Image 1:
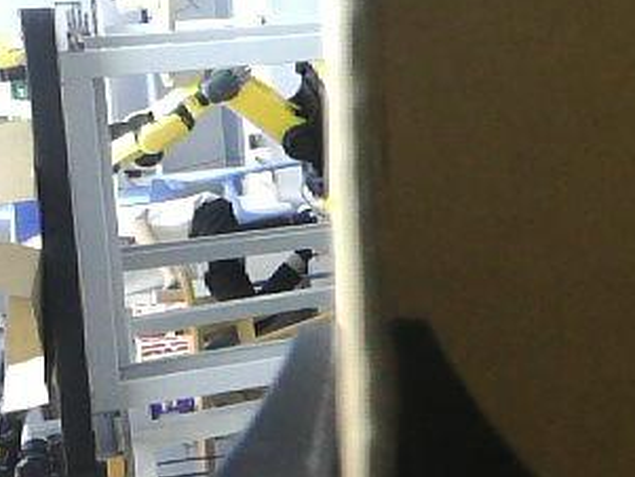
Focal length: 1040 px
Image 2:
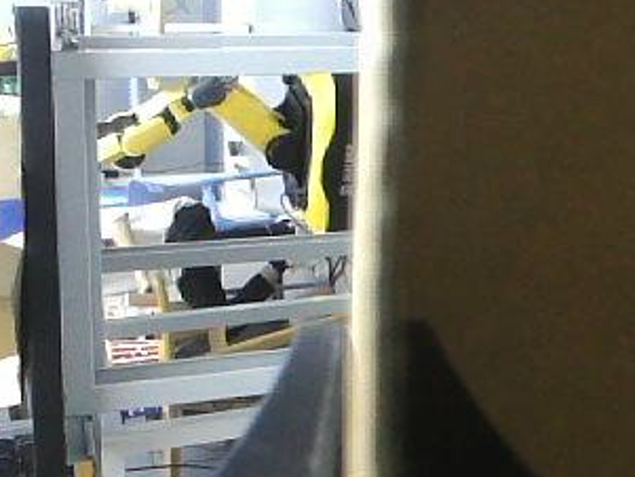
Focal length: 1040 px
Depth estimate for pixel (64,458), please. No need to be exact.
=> ~1.9 meters
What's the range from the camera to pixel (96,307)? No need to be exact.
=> ~1.8 meters
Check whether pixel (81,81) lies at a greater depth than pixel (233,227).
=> Nope
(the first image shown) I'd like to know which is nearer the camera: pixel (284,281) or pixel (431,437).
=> Pixel (431,437)
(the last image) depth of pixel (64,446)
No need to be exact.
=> ~1.8 meters
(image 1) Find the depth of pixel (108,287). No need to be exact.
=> ~1.8 meters
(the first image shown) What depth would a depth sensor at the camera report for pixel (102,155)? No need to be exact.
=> ~1.8 meters
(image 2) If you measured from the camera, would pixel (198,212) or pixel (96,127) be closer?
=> Pixel (96,127)
